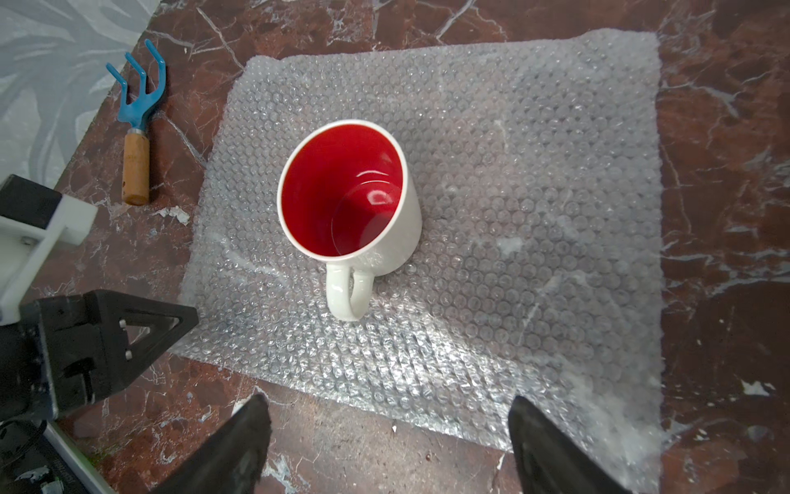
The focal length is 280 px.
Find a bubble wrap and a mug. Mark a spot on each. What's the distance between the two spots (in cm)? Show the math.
Bubble wrap: at (519, 306), depth ≈ 20.5 cm
Mug: at (347, 194), depth ≈ 22.6 cm
Difference across the image ≈ 15.4 cm
Depth difference = 22.6 - 20.5 = 2.1 cm
Total distance = sqrt(difference across the image^2 + depth difference^2) = sqrt(15.4^2 + 2.1^2) = 15.5 cm
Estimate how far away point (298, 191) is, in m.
0.191
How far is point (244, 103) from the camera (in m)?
0.313
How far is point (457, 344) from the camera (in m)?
0.210
